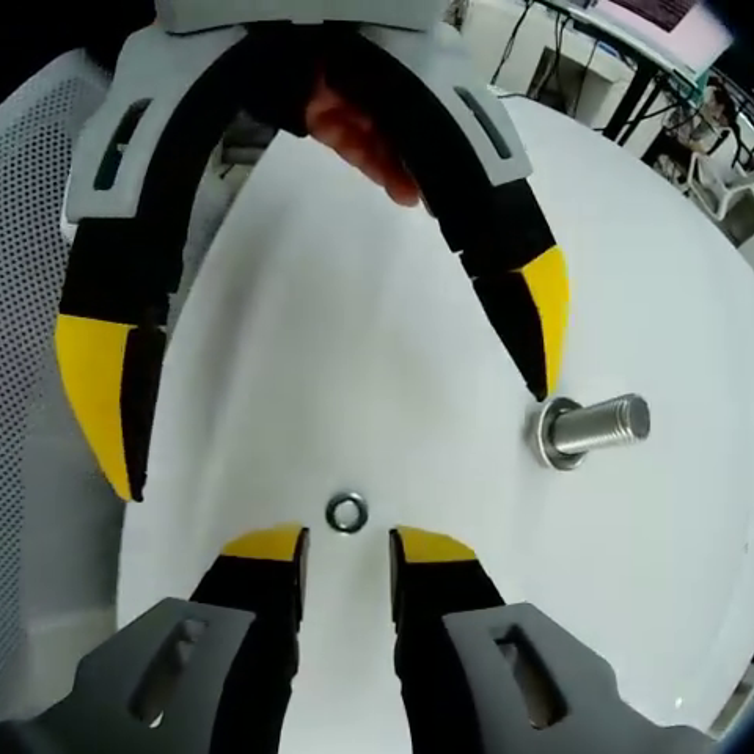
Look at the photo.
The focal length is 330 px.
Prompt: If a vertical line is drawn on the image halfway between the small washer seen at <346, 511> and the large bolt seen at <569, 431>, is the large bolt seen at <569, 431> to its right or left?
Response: right

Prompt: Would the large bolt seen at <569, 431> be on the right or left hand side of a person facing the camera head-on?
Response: left

